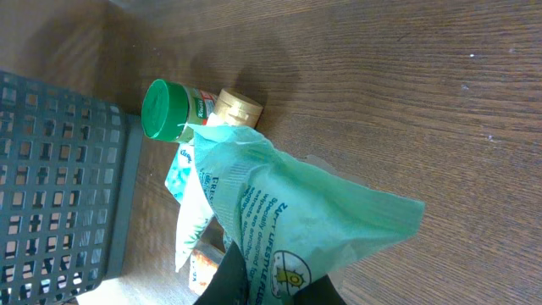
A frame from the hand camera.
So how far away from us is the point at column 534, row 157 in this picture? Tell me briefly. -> Approximately 15.4 cm.
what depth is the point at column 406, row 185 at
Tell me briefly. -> Somewhere near 19.9 cm.
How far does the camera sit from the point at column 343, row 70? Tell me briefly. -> Somewhere near 24.3 cm.
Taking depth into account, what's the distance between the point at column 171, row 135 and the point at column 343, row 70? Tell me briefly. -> It comes to 19.0 cm.
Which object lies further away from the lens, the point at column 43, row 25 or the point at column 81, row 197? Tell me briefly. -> I think the point at column 43, row 25.
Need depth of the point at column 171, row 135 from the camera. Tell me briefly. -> It's roughly 30.0 cm from the lens.
